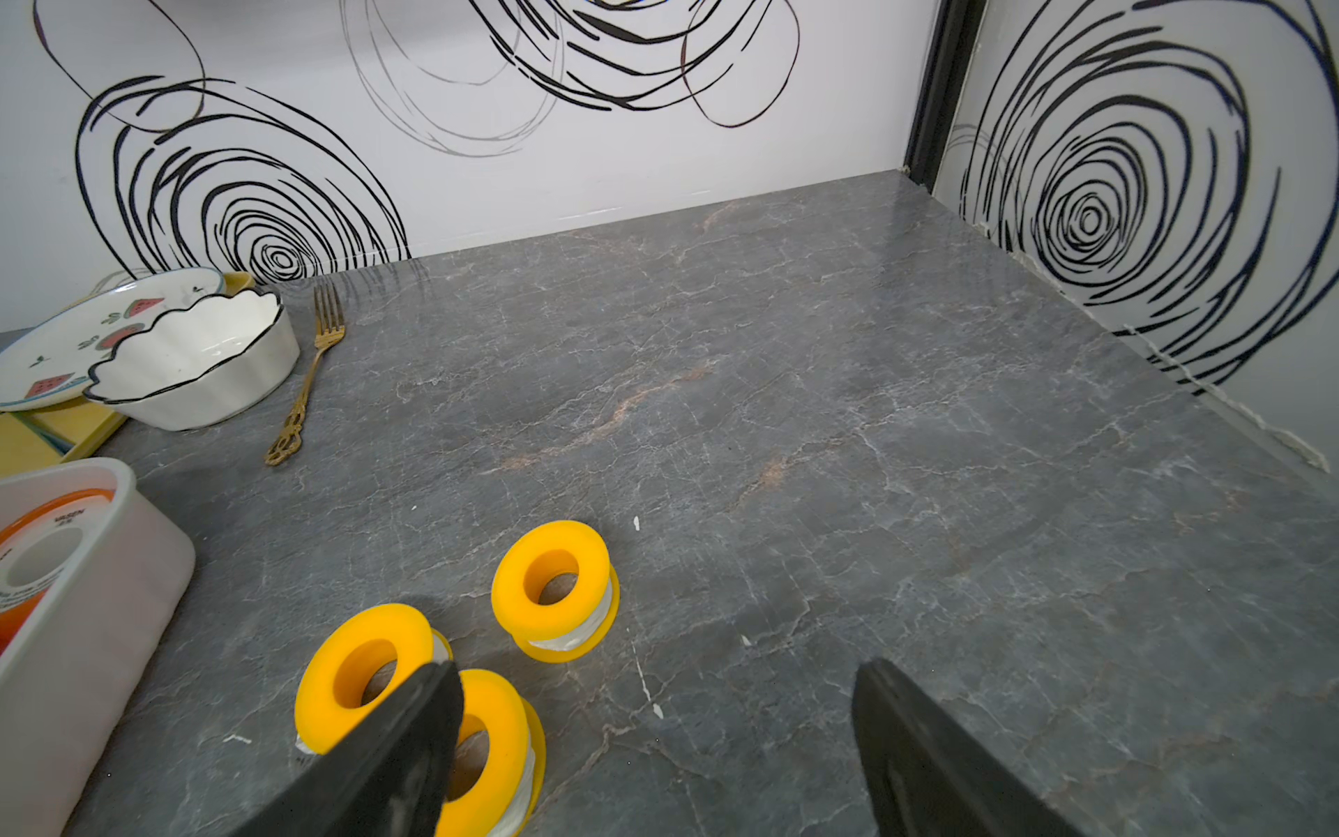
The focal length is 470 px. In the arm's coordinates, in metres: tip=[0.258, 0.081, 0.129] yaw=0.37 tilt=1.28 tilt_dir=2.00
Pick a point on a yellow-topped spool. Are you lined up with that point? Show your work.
Yellow-topped spool: at (555, 632)
Where the gripper would land if it went straight down: (715, 806)
Error right in the picture ≈ -0.064 m
Error up in the picture ≈ 0.055 m
Picture right, in the arm's axes = (cos(yaw), sin(yaw)) = (cos(0.37), sin(0.37)) = (0.932, 0.362)
Picture up, in the arm's axes = (-sin(yaw), cos(yaw)) = (-0.362, 0.932)
Move = error right * picture right + error up * picture up = -0.064 * (0.932, 0.362) + 0.055 * (-0.362, 0.932) = (-0.080, 0.028) m
Goal = tip + move = (0.258, 0.081) + (-0.080, 0.028) = (0.178, 0.109) m
Distance to move = sqrt((-0.080)^2 + 0.028^2) = 0.085 m
Lined up (within 0.02 m)? 0.085 >= 0.02, so no
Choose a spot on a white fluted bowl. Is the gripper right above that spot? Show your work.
White fluted bowl: at (164, 393)
Where the gripper would land if it went straight down: (715, 806)
Error right in the picture ≈ -0.373 m
Error up in the picture ≈ 0.217 m
Picture right, in the arm's axes = (cos(yaw), sin(yaw)) = (cos(0.37), sin(0.37)) = (0.932, 0.362)
Picture up, in the arm's axes = (-sin(yaw), cos(yaw)) = (-0.362, 0.932)
Move = error right * picture right + error up * picture up = -0.373 * (0.932, 0.362) + 0.217 * (-0.362, 0.932) = (-0.426, 0.067) m
Goal = tip + move = (0.258, 0.081) + (-0.426, 0.067) = (-0.168, 0.148) m
Distance to move = sqrt((-0.426)^2 + 0.067^2) = 0.431 m
Lined up (within 0.02 m)? 0.431 >= 0.02, so no
